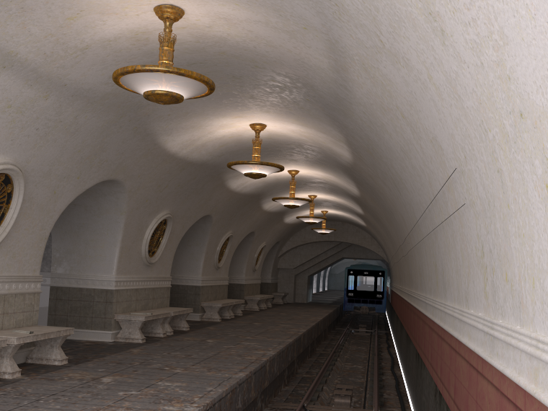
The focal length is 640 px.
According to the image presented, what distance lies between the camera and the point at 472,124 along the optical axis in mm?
3411

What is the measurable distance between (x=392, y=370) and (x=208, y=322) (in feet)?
16.7

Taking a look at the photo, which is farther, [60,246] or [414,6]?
[60,246]

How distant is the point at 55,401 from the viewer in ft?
21.6

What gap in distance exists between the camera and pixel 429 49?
11.9ft

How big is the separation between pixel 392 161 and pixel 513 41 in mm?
5613

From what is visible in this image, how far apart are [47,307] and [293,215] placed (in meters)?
13.9

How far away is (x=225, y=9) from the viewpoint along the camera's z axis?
6.28 meters

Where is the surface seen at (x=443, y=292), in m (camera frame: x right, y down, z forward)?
(1.73, 0.89, 6.45)

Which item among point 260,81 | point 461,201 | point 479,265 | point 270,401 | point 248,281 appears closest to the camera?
point 479,265

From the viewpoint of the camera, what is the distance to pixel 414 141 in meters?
5.66

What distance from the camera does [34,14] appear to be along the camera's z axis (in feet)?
20.2

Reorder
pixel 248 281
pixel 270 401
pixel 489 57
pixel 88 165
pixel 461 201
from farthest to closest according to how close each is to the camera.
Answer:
pixel 248 281
pixel 270 401
pixel 88 165
pixel 461 201
pixel 489 57

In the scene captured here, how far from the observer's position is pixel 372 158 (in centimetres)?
953

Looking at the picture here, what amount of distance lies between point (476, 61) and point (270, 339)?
11.3 metres

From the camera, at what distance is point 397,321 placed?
73.9 feet

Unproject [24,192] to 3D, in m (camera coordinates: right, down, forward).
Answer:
(-3.22, -0.17, 8.34)

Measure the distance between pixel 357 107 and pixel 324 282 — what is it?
54.3 m

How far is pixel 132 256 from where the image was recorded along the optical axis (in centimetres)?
1282

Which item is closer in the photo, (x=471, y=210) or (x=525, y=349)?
(x=525, y=349)

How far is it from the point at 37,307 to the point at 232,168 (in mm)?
3985

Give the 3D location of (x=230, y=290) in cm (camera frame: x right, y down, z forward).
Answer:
(-163, 321, 2390)
